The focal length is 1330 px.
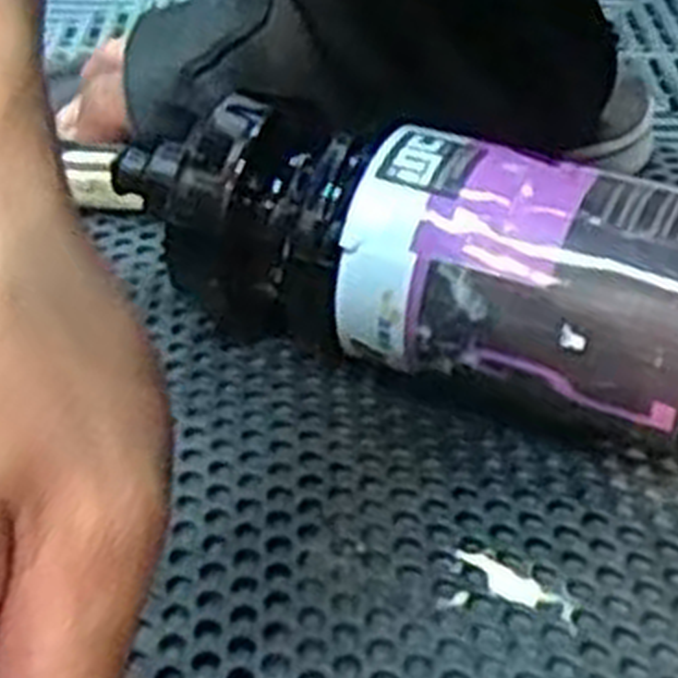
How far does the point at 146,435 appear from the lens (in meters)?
0.22

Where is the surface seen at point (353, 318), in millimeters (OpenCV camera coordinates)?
(4, -7, 421)

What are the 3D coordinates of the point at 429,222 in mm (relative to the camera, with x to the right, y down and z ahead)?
(27, -36, 405)

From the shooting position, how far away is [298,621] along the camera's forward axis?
369mm

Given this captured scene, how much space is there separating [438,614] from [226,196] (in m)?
0.15

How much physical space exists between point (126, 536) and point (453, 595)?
18.2 centimetres

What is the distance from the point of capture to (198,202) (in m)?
0.43

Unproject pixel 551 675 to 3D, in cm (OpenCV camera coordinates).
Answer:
(5.5, 8.7, 35.6)

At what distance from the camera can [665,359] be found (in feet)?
1.25

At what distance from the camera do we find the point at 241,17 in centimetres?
51.6

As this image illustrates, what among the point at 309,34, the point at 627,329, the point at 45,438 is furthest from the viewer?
the point at 309,34

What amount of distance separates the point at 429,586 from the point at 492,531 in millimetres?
29

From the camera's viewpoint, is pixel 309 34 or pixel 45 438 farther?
pixel 309 34

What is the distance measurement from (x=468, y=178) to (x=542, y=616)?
131 millimetres

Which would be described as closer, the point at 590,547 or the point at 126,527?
the point at 126,527

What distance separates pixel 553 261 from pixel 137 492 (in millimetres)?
206

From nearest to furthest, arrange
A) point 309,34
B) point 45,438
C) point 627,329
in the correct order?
1. point 45,438
2. point 627,329
3. point 309,34

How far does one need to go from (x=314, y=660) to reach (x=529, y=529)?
0.08 metres

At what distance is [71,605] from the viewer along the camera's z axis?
21.1 cm

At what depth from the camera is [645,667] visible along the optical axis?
1.177 feet

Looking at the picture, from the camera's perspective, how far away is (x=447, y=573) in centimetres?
38.4

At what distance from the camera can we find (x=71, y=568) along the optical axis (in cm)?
21.0

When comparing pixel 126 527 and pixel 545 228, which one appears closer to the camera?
pixel 126 527
